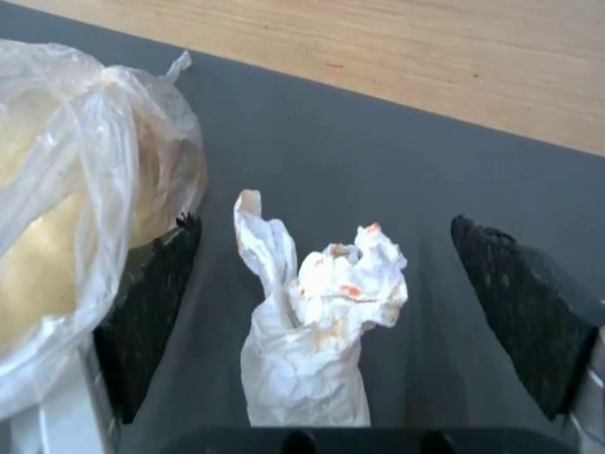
(1) Find the depth of the surface at <293, 171>. In cm, please.
Solution: 15.7
(2) How far is it from the surface at <293, 171> over to the surface at <496, 139> in cm?
Solution: 12.7
(3) Depth reading at the surface at <342, 181> in cm?
Solution: 15.7
(4) Taking 20 centimetres as the threshold, is the surface at <451, 27> beyond it from the camera?
Solution: Yes.
